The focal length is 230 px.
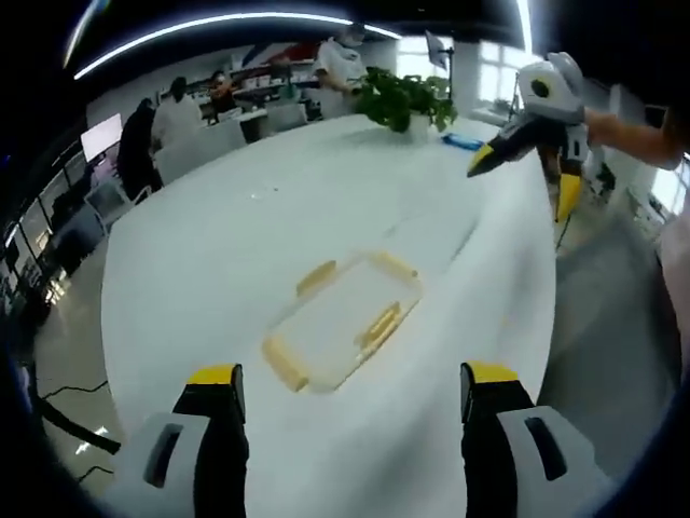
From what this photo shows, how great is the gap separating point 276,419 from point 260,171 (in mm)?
646

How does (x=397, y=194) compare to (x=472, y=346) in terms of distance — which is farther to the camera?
(x=397, y=194)

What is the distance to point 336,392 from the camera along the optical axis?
0.635 ft

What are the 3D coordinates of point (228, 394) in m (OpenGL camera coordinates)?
(-0.050, -0.054, -0.070)

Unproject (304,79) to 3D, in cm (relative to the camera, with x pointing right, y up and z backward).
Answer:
(-98.5, 373.8, -360.5)

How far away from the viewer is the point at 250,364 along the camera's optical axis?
21.3 cm

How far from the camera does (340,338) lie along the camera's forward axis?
0.237 meters

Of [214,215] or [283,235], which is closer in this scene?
[283,235]

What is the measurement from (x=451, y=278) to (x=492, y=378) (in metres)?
0.224

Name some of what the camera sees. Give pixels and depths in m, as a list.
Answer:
- white table [248, 216]: 0.426 m
- green potted plant [404, 99]: 0.605 m

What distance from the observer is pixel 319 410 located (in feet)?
0.590

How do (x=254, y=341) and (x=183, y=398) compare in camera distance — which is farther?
(x=254, y=341)

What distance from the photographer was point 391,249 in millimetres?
335

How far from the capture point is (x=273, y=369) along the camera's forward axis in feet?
0.689

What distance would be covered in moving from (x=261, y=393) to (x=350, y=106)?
160.1cm

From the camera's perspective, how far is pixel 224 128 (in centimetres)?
82.6

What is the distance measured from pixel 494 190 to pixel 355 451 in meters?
0.597

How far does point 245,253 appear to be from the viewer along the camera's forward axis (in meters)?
0.345
